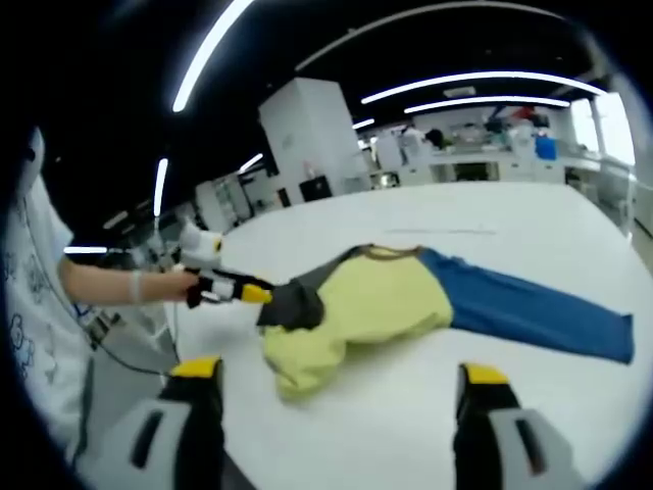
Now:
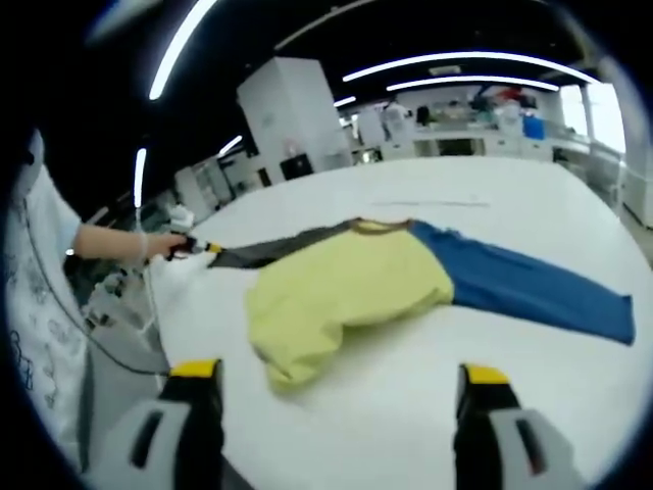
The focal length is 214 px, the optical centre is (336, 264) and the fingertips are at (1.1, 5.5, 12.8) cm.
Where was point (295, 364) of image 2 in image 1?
[301, 374]
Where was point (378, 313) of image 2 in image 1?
[379, 333]
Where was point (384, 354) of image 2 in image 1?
[383, 371]
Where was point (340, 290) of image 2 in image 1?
[348, 311]
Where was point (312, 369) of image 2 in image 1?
[316, 378]
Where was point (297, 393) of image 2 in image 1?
[302, 401]
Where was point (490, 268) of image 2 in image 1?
[490, 294]
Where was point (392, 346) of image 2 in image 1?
[391, 364]
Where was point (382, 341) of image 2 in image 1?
[381, 359]
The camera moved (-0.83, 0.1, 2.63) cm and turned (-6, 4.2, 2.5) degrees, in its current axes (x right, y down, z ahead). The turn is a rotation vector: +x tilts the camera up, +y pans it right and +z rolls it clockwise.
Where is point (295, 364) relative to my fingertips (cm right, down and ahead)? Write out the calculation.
In image 1: (301, 374)
Lens distortion: too large to triangulate
Estimated depth ≈ 18.0 cm
Right of the camera ≈ -3.8 cm
Down from the camera ≈ 9.3 cm
From the fingertips = (right, down, depth) - fingertips = (-3.8, 9.3, 18.0) - (1.1, 5.5, 12.8) = (-4.9, 3.8, 5.2) cm
If I closed now, would that point be between the fingertips? no
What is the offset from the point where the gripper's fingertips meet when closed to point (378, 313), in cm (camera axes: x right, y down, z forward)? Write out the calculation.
In image 1: (379, 333)
Lens distortion: too large to triangulate
Estimated depth ≈ 20.2 cm
Right of the camera ≈ 4.0 cm
Down from the camera ≈ 4.8 cm
From the fingertips = (right, down, depth) - fingertips = (4.0, 4.8, 20.2) - (1.1, 5.5, 12.8) = (2.9, -0.7, 7.4) cm
If I closed now, would that point be between the fingertips? no
